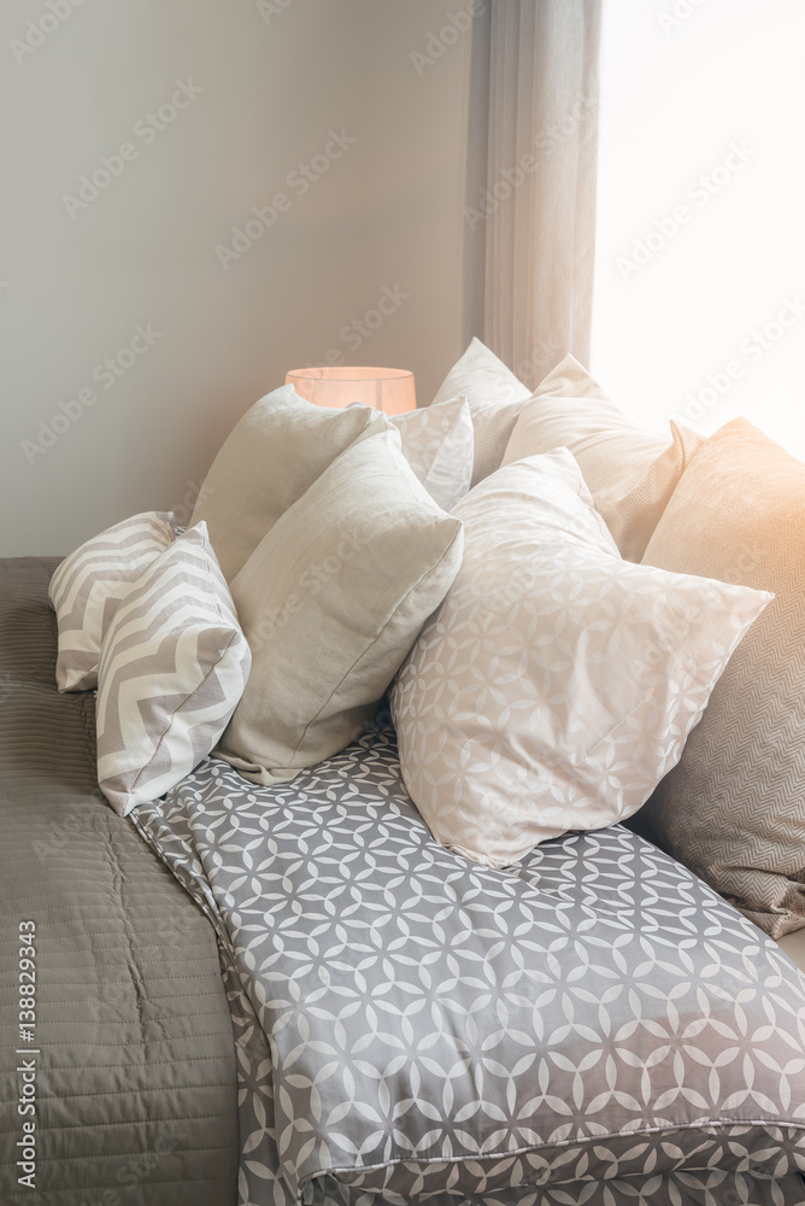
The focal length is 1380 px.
**Question:** The pink lampshade located at x=356, y=387, length end to end?
A) 0.32 m B) 0.59 m
**Answer:** A)

**Question:** Identify whichever of the cream pillow located at x=554, y=669 and the pink lampshade located at x=356, y=387 lies farther from the camera.
A) the pink lampshade B) the cream pillow
**Answer:** A)

